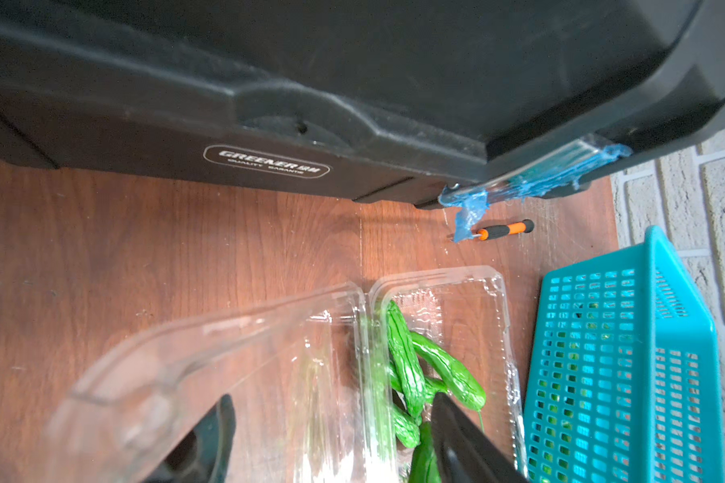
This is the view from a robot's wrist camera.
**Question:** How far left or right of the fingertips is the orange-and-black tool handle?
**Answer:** right 16.8 cm

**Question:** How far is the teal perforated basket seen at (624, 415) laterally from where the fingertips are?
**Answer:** right 23.5 cm

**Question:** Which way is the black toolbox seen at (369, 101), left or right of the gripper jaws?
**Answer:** right

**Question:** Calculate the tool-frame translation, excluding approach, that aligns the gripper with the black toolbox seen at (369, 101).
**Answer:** right 1.0 cm, up 8.7 cm

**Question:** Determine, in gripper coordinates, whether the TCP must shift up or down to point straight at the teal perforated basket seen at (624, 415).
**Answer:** down

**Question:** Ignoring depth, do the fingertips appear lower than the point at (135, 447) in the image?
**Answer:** no

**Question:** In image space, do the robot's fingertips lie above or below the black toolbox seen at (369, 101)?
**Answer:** below

